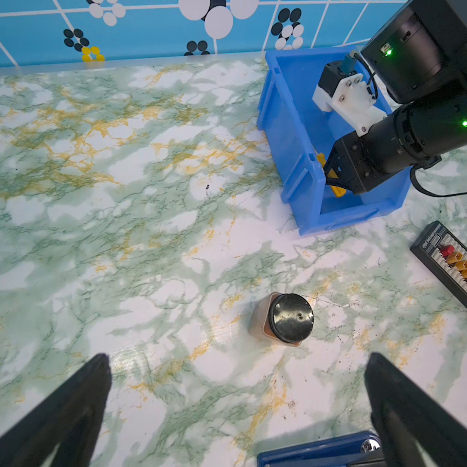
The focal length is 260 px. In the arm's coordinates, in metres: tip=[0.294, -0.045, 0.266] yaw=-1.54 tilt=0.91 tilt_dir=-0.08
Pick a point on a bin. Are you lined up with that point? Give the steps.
Bin: pixel (292, 133)
Spot straight below the gripper: (202, 354)
Offset right in the picture ≈ 0.107 m
Offset up in the picture ≈ 0.255 m
Picture right, in the arm's axes = (cos(yaw), sin(yaw)) = (cos(-1.54), sin(-1.54)) = (0.031, -1.000)
Picture up, in the arm's axes = (-sin(yaw), cos(yaw)) = (1.000, 0.031)
Move = offset right · picture right + offset up · picture up = 0.107 · (0.031, -1.000) + 0.255 · (1.000, 0.031) = (0.258, -0.099) m
Goal = tip + move = (0.294, -0.045) + (0.258, -0.099) = (0.552, -0.144) m
Length of the move = √(0.258² + (-0.099)²) = 0.276 m
Lined up (within 0.02 m)? 0.276 ≥ 0.02, so no
